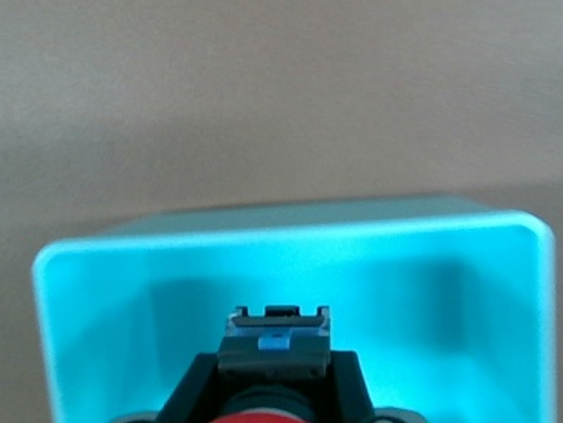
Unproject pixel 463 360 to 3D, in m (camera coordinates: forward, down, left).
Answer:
(0.233, 0.060, -0.073)

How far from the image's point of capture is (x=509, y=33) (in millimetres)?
211

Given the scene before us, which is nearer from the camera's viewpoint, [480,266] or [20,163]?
[480,266]

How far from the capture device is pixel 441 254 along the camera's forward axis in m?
0.227

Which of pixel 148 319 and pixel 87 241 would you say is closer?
pixel 87 241

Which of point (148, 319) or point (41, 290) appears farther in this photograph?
point (148, 319)

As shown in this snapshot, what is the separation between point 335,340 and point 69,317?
0.106 meters

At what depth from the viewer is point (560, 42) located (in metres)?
0.211

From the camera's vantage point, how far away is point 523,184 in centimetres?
22.2

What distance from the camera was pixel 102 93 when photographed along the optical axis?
0.735 ft

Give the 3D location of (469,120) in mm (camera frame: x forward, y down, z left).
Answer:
(218, -35, -73)

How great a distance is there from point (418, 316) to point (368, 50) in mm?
107

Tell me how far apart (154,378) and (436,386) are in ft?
0.376

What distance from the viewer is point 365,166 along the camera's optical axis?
0.224 m

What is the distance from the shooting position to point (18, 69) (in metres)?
0.224

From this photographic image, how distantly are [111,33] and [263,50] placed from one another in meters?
0.059

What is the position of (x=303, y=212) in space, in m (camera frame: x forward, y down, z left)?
(0.202, 0.000, -0.008)

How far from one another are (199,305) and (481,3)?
0.162 meters

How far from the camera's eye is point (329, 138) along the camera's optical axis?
0.731 feet

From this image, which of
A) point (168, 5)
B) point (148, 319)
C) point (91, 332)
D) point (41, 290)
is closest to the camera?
point (41, 290)

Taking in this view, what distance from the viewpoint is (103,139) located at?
0.227 metres

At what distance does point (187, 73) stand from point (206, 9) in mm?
25

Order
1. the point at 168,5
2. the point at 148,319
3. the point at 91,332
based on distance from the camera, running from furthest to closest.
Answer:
the point at 148,319
the point at 168,5
the point at 91,332
